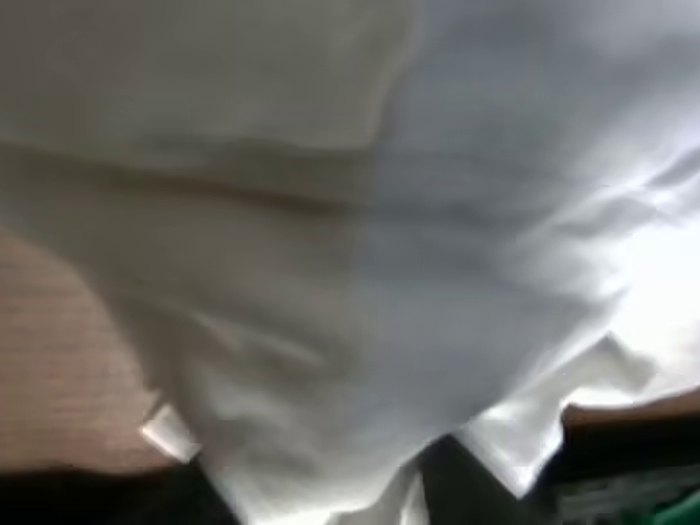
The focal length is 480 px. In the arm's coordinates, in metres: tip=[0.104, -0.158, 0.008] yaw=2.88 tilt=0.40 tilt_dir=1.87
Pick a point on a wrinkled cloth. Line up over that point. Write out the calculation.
Wrinkled cloth: at (414, 213)
Spot straight below the gripper: (321, 403)
Offset right in the picture ≈ 0.020 m
Offset up in the picture ≈ 0.038 m
Picture right, in the arm's axes = (cos(yaw), sin(yaw)) = (cos(2.88), sin(2.88)) = (-0.966, 0.259)
Picture up, in the arm's axes = (-sin(yaw), cos(yaw)) = (-0.259, -0.966)
Move = offset right * picture right + offset up * picture up = 0.020 * (-0.966, 0.259) + 0.038 * (-0.259, -0.966) = (-0.029, -0.032) m
Target = tip + move = (0.104, -0.158) + (-0.029, -0.032) = (0.075, -0.190) m
Length of the move = sqrt((-0.029)^2 + (-0.032)^2) = 0.043 m
Lined up already (within 0.02 m)? 0.043 >= 0.02, so no
